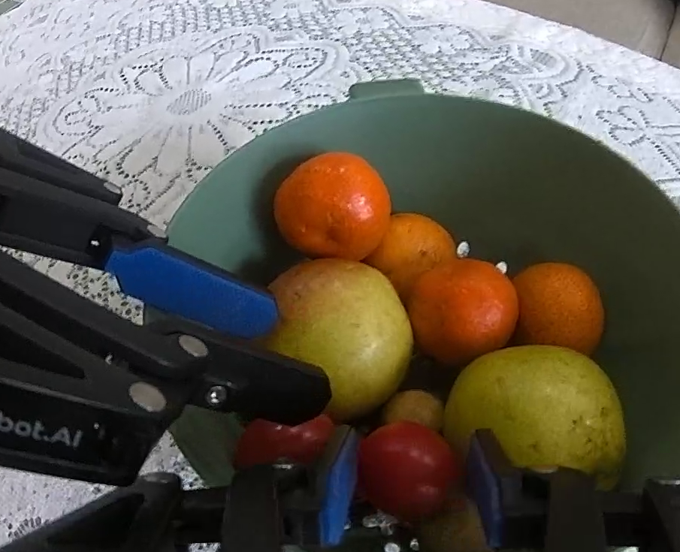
Along the viewing direction, how far away is pixel (x=662, y=382)? Give it in meters.
Answer:
0.174
Please report the distance between the lens and pixel (x=578, y=447). Give it in meters.
Answer:
0.155
Does the camera see pixel (x=599, y=253) from a shorter distance than pixel (x=440, y=509)? Return a boolean.
Answer:
false
From the viewpoint of this shot, is pixel (x=281, y=307) under 0.3 metres away? Return a boolean.
Answer:
true
Guess how far pixel (x=10, y=35) is from the lens. Give it in meters.
Answer:
0.529
How much is the distance from pixel (x=10, y=35) to pixel (x=281, y=307)? Give it in meters.
Answer:
0.574
Check whether the distance from the camera to pixel (x=658, y=107) is below 0.7 metres. Return a boolean.
Answer:
true
